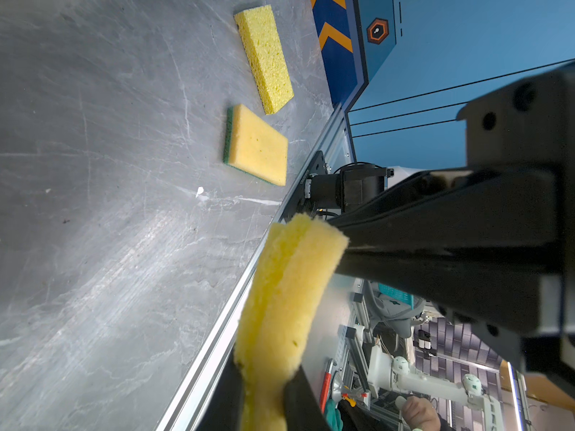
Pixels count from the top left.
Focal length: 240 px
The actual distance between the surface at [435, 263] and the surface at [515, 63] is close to 26 inches.
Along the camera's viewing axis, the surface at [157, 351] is 8 inches out.
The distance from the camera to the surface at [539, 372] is 4 inches.
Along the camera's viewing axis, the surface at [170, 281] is 9 inches out.
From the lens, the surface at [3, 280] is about 5 inches away.
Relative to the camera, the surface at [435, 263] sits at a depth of 3 inches.
